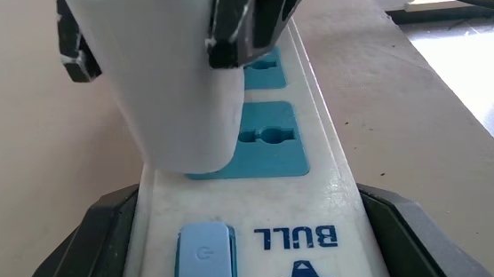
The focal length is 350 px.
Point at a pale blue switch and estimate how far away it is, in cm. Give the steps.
Location: (204, 246)
Edge pixels: (179, 264), (231, 264)
Size in pixels = 231 - 179 = 52 px
Actual size ≈ 1.1 cm
Depth = focal length * actual size / size in pixels = 350 * 1.1 / 52 = 7.4 cm
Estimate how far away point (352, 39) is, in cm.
20.0
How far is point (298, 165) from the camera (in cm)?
9.5
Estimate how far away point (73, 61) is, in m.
0.064
